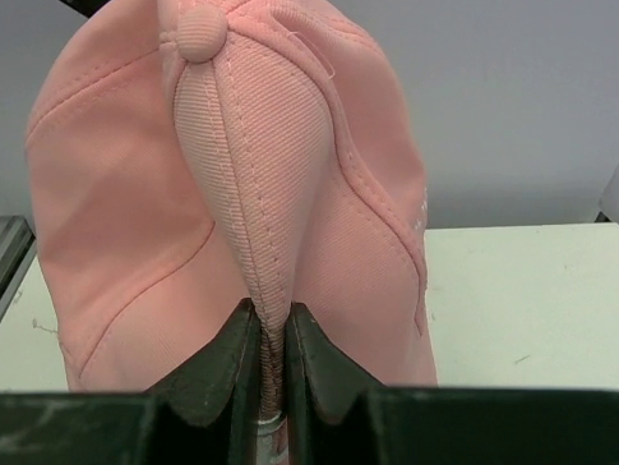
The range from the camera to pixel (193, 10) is 125 mm.
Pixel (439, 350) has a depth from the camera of 476 mm.
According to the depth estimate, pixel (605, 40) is 530 mm from the camera.
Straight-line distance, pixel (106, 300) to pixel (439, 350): 364 mm.
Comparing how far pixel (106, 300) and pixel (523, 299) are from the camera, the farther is pixel (523, 299).
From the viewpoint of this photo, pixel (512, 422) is 33 mm away.
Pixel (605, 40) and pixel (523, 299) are 276 mm apart.
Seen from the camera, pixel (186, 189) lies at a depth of 166 mm.
